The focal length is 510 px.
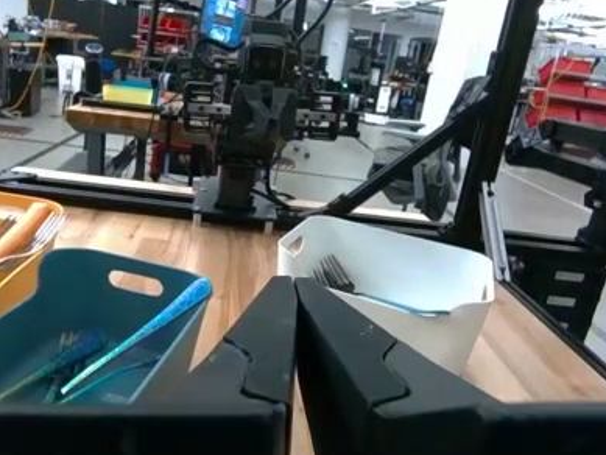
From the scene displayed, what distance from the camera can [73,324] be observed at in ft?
1.33

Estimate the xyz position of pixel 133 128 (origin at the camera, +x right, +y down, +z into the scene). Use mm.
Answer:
(-582, -338, 1665)

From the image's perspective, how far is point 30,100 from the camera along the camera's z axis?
4.87 m

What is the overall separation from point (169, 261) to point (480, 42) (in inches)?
197.41

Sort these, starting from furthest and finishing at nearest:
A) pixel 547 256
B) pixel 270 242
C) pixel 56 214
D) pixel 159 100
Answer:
pixel 159 100, pixel 547 256, pixel 270 242, pixel 56 214

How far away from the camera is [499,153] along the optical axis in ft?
2.53

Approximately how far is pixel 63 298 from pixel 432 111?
5091 mm

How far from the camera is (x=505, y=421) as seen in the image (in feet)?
0.12

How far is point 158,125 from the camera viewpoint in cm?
167.9

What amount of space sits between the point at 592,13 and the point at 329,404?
585.7 cm

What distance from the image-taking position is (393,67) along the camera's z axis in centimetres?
504.7

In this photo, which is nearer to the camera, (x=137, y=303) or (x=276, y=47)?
(x=137, y=303)

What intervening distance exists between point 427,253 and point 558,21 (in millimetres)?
5289

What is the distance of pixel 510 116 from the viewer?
0.76 m

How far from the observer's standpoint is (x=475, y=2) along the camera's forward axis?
486.3 cm

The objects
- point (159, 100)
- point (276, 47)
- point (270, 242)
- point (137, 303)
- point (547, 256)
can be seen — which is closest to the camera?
point (137, 303)

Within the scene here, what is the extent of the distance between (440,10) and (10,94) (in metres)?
4.36

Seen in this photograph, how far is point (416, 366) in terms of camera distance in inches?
2.71

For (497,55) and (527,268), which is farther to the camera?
(527,268)

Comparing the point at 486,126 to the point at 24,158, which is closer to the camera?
the point at 486,126

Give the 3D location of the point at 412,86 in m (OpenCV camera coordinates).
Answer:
(1.022, -1.345, 4.890)

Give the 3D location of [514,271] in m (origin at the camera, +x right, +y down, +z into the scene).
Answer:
(0.330, 0.069, 0.832)

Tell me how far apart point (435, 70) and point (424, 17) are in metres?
0.51
